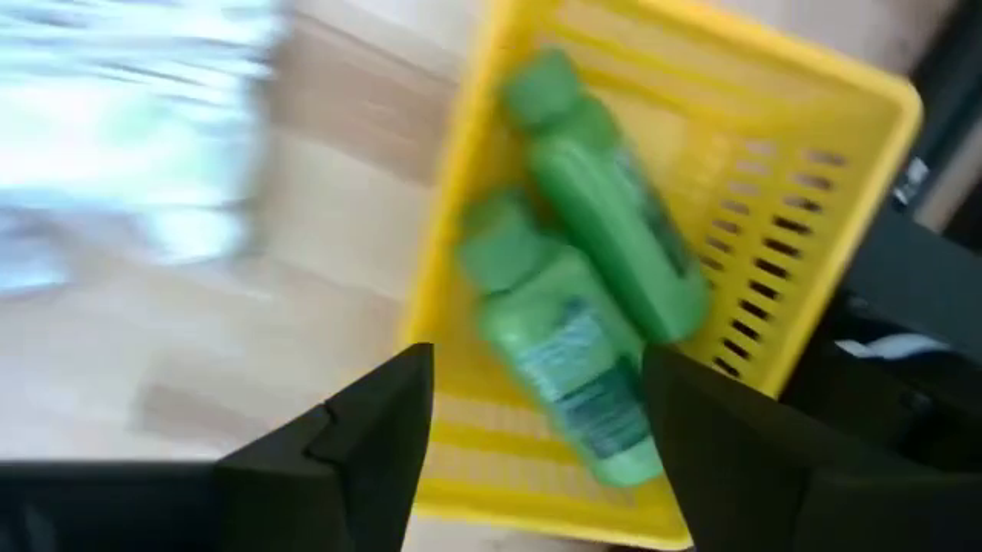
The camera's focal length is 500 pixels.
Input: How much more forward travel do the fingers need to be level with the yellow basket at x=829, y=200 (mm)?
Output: 49 millimeters
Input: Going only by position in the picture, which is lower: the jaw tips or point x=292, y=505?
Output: point x=292, y=505
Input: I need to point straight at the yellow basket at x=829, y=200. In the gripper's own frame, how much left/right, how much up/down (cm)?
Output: 8.9 centimeters right, 2.6 centimeters up
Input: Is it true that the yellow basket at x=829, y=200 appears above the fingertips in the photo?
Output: yes
